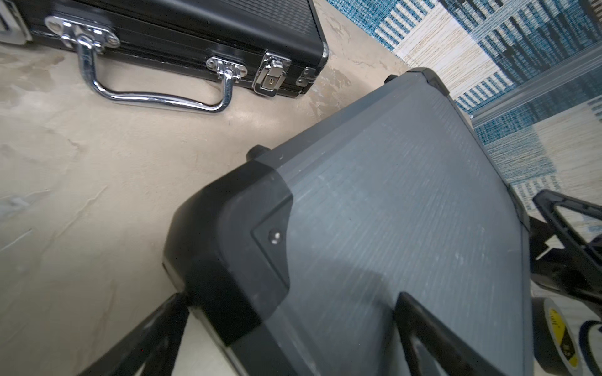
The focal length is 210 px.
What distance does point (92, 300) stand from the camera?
0.118m

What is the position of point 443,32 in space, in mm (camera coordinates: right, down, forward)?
(340, -314, 466)

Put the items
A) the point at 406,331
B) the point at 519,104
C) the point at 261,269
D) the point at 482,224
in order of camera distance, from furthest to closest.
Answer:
the point at 519,104 → the point at 482,224 → the point at 406,331 → the point at 261,269

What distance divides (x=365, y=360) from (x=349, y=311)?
0.054 ft

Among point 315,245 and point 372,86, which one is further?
point 372,86

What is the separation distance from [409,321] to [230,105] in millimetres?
206

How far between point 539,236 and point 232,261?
0.395 metres

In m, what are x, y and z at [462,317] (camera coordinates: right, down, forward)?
(0.098, 0.072, 0.119)

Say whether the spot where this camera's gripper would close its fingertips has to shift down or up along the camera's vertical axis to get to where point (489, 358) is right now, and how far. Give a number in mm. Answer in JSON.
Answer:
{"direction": "down", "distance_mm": 44}

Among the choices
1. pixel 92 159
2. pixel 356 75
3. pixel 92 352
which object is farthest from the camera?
pixel 356 75

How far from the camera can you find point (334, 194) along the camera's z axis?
0.333 ft

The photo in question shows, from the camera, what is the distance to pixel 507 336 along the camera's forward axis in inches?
5.45

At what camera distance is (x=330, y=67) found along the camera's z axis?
13.05 inches

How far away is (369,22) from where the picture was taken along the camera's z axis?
469mm

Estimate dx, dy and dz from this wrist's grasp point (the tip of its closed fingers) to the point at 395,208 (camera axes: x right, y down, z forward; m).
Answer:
(0.060, -0.036, 0.027)

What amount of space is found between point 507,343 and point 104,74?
1.101 feet

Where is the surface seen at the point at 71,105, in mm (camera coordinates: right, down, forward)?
(-150, -49, 143)

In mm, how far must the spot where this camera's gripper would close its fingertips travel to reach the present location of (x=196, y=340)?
84

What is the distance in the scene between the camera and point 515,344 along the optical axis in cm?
14.1

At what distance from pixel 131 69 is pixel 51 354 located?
0.601 feet

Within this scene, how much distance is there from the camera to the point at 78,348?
110 mm

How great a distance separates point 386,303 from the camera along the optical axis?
9.3 centimetres

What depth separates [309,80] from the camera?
231 millimetres

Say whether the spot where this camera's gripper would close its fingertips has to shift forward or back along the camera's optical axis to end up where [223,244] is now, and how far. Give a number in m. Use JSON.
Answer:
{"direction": "back", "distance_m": 0.032}

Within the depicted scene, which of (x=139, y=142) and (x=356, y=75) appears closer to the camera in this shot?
(x=139, y=142)

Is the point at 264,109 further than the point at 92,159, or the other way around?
the point at 264,109

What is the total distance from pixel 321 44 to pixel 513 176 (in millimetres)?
674
